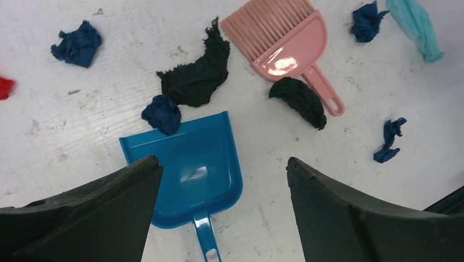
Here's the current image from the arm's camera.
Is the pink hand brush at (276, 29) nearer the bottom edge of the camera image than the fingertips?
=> no
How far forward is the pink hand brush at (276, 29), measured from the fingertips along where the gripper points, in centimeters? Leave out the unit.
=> 21.7
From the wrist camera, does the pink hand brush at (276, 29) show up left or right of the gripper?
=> right
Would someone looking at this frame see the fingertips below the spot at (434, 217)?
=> no
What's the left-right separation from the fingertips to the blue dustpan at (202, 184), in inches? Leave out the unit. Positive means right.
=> -1.2
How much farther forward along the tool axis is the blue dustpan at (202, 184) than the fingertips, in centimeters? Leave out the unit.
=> 5.4
